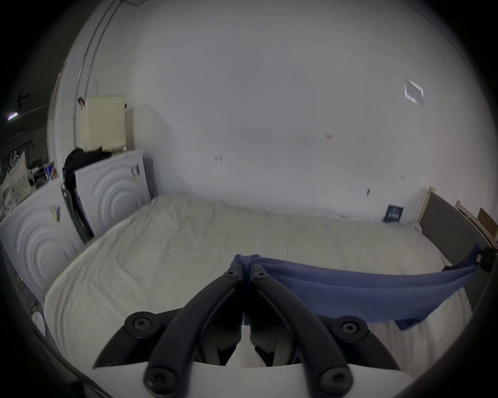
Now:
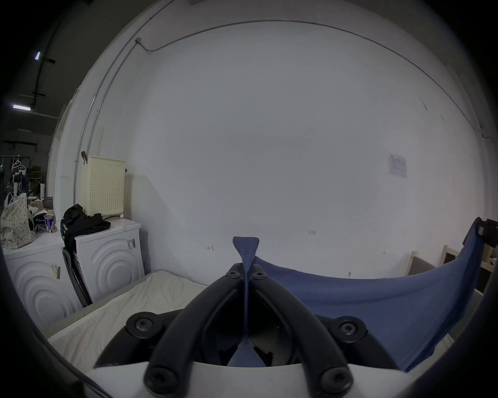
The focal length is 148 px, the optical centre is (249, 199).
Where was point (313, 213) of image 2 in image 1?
[328, 115]
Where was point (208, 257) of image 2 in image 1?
[216, 170]
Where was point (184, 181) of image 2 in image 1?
[187, 95]
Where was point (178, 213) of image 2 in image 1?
[183, 128]
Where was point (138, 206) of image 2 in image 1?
[141, 136]
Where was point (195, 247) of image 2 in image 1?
[202, 160]
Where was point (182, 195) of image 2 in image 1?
[186, 109]
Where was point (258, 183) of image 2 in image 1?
[267, 84]
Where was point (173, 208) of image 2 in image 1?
[177, 124]
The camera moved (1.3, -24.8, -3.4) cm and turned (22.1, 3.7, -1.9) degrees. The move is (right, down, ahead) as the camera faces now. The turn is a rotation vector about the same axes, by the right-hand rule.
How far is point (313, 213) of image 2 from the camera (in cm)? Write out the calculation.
Same point in image 1: (328, 115)
Lens distortion: too large to triangulate
Depth ≈ 83.1 cm
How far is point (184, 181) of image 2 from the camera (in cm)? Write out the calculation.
Same point in image 1: (187, 95)
Lens distortion: too large to triangulate
Depth ≈ 98.7 cm
